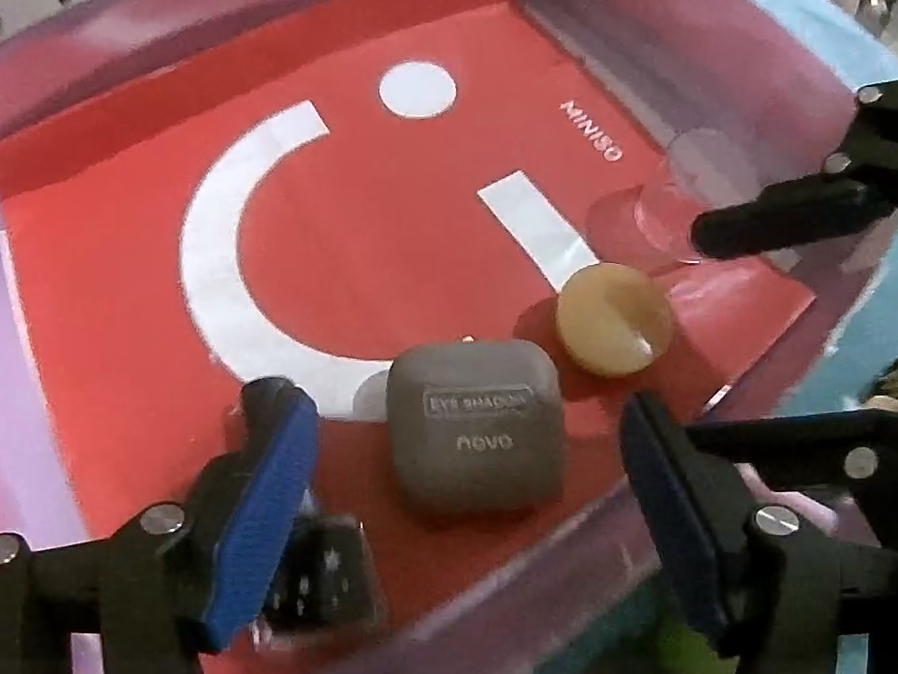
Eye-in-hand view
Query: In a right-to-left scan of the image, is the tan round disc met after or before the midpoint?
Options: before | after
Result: before
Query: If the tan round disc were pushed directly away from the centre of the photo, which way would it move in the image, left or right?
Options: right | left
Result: right
